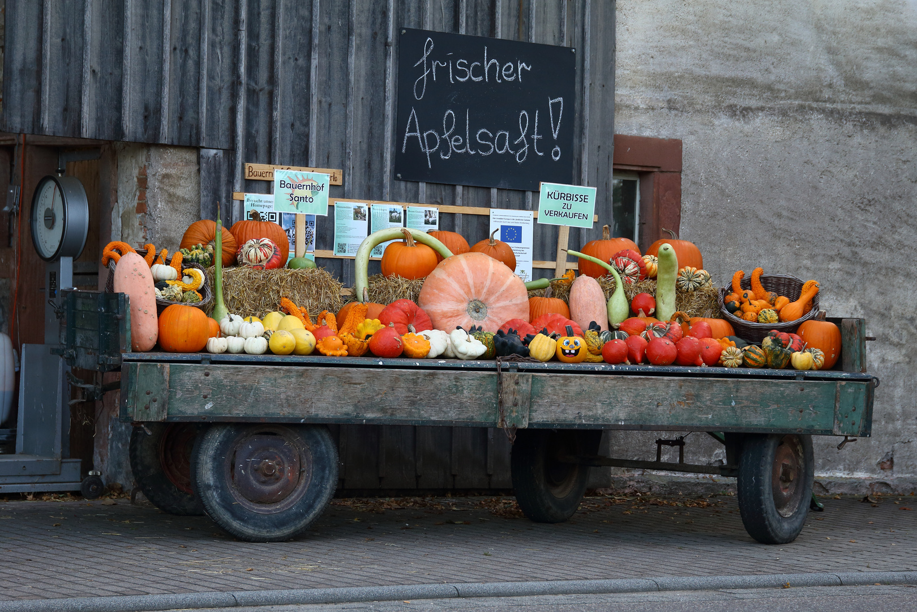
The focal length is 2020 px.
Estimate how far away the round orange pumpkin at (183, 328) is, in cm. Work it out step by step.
Endpoints: (158, 328), (209, 328)
Actual size ≈ 27.3 cm
Size in the image = 209 - 158 = 51 px
Depth = focal length × actual size / size in the image = 2020 × 27.3 / 51 = 1081.3 cm
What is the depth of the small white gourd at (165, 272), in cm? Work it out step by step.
Endpoints: (151, 273), (177, 273)
Actual size ≈ 14.7 cm
Size in the image = 177 - 151 = 26 px
Depth = focal length × actual size / size in the image = 2020 × 14.7 / 26 = 1142.1 cm
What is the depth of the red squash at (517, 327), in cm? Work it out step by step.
Endpoints: (505, 322), (535, 335)
Actual size ≈ 19.8 cm
Size in the image = √((535 - 505)² + (335 - 322)²) = 33 px
Depth = focal length × actual size / size in the image = 2020 × 19.8 / 33 = 1212.0 cm
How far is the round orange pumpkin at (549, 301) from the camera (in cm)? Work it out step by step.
Endpoints: (529, 305), (568, 305)
Actual size ≈ 25.4 cm
Size in the image = 568 - 529 = 39 px
Depth = focal length × actual size / size in the image = 2020 × 25.4 / 39 = 1315.6 cm
